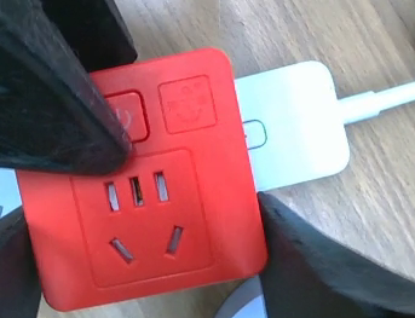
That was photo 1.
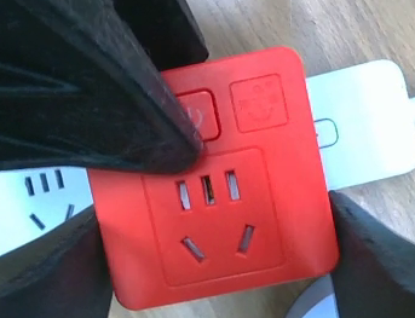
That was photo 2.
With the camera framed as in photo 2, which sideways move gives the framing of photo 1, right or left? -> right
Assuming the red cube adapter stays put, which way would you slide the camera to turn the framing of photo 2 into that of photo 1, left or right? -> right
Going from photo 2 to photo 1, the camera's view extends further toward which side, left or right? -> right
